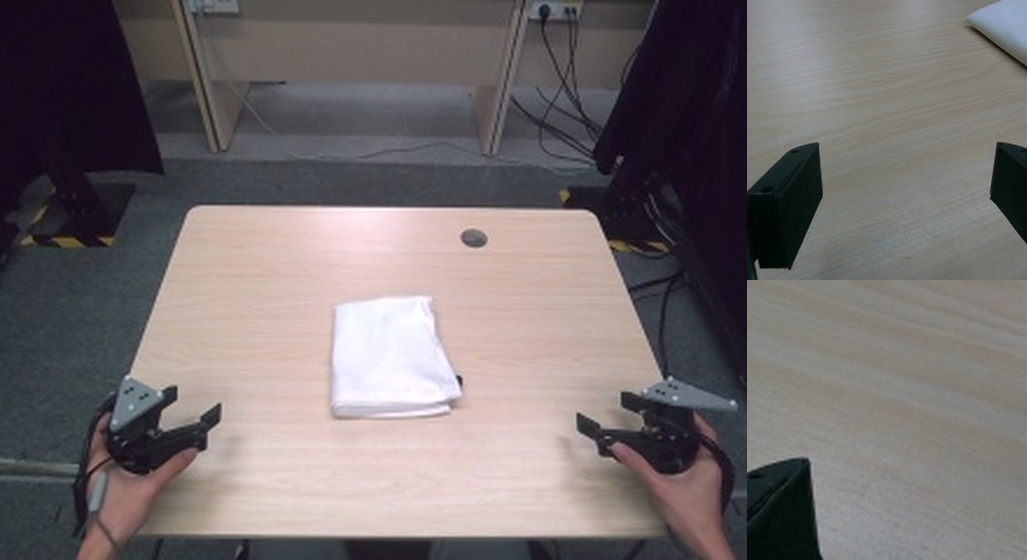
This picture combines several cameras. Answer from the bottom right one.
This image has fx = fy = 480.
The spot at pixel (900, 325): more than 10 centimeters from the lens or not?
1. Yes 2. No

1

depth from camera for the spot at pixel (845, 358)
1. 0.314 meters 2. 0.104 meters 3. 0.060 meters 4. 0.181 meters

4

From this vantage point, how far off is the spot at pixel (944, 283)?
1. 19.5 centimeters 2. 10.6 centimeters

1

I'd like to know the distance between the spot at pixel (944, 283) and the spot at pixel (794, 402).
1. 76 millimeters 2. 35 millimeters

1

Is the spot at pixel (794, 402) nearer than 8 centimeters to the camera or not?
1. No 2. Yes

1

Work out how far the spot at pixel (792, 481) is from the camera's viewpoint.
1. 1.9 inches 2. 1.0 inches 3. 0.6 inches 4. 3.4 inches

4

